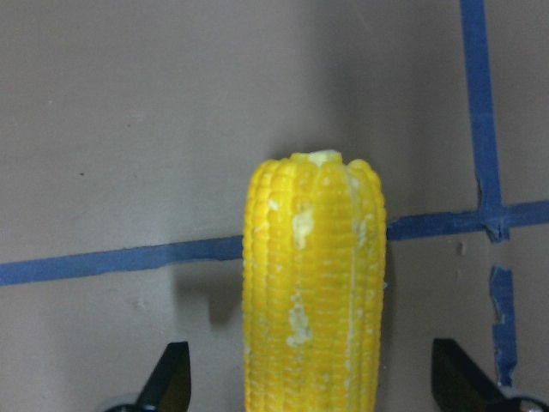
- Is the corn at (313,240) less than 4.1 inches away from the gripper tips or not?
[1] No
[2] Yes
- [2] Yes
